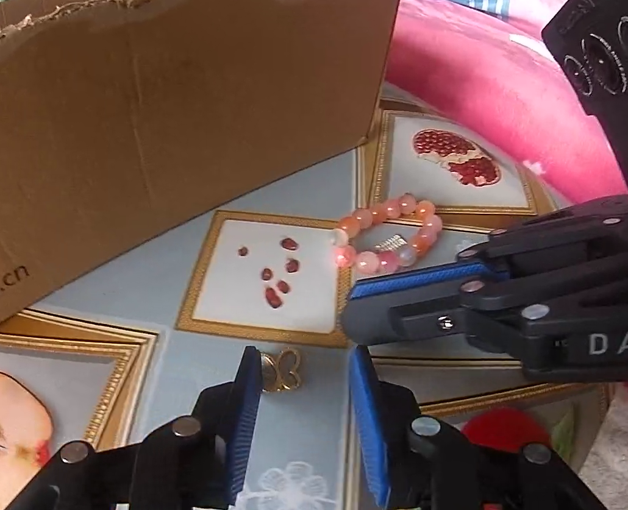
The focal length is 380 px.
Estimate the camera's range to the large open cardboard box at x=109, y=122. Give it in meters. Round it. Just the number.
0.12
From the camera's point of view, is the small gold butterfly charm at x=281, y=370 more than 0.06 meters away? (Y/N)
Y
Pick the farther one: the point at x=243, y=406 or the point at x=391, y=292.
point at x=391, y=292
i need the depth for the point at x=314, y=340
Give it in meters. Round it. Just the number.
0.14
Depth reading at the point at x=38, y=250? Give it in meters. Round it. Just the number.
0.13
